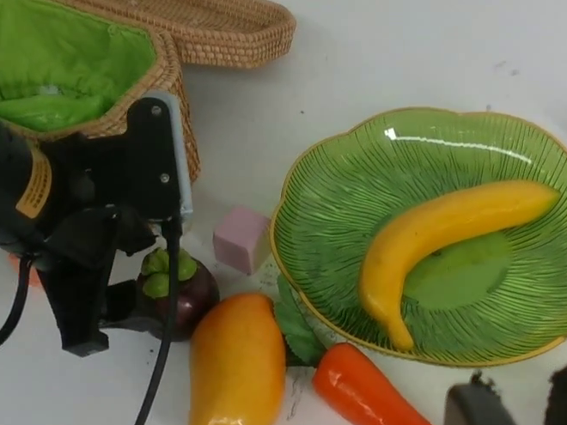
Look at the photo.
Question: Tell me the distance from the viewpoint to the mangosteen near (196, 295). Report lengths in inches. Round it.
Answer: 22 inches, roughly.

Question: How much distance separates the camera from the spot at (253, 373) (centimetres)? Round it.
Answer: About 50 centimetres from the camera.

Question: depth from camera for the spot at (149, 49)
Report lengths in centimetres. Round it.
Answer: 63 centimetres from the camera.

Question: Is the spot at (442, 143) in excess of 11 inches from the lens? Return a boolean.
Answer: True

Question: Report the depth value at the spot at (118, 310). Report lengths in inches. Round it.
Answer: It's roughly 19 inches from the lens.

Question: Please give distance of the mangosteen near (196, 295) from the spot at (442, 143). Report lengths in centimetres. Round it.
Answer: Looks like 24 centimetres.

